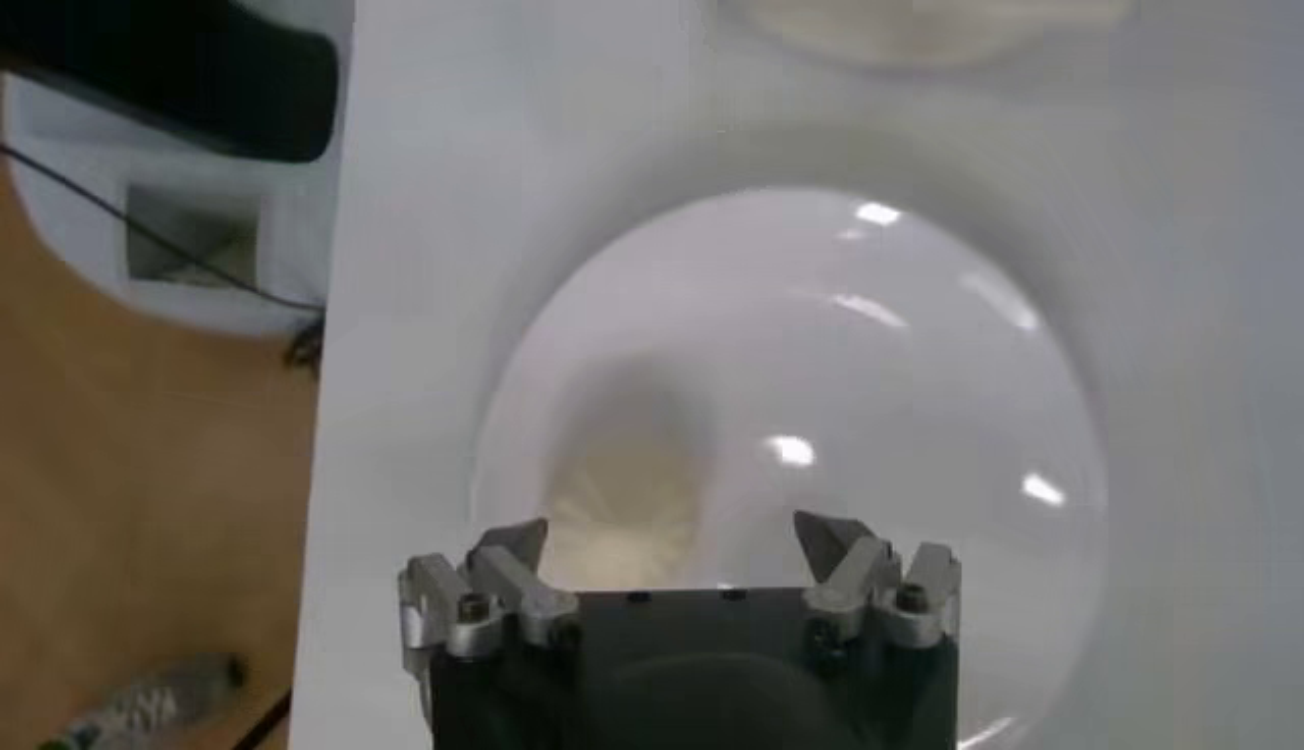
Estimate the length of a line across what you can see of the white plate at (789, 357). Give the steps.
Physical size ~ 30.9 cm
Edge pixels: (539, 320), (1105, 546)
Apparent size = sqrt((1105 - 539)**2 + (546 - 320)**2) = 609 px
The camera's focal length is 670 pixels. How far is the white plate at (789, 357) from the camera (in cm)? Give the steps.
Depth = focal length * physical size / apparent size = 670 * 30.9 / 609 = 34.0 cm
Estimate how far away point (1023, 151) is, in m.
0.367
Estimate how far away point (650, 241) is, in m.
0.332
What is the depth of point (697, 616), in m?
0.160
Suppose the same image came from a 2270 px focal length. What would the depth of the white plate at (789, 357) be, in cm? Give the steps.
Depth = focal length * physical size / apparent size = 2270 * 30.9 / 609 = 115.2 cm
